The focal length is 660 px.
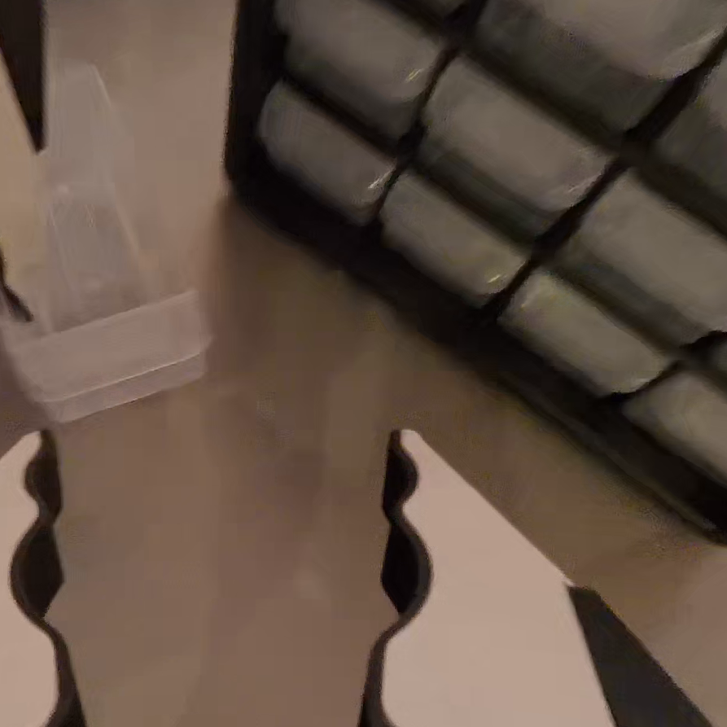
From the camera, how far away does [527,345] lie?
296 mm

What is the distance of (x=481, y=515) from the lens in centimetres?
10.7

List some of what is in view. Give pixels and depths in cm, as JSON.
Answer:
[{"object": "pale tabletop", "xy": [288, 560], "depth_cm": 24.8}, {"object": "cabinet", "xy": [626, 120], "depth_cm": 21.5}, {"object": "drawer", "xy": [111, 324], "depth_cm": 19.9}]

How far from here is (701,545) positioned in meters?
0.298

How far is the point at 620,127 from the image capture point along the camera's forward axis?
0.714 feet

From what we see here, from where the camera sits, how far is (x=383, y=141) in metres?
0.262

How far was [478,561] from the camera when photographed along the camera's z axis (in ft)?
0.316
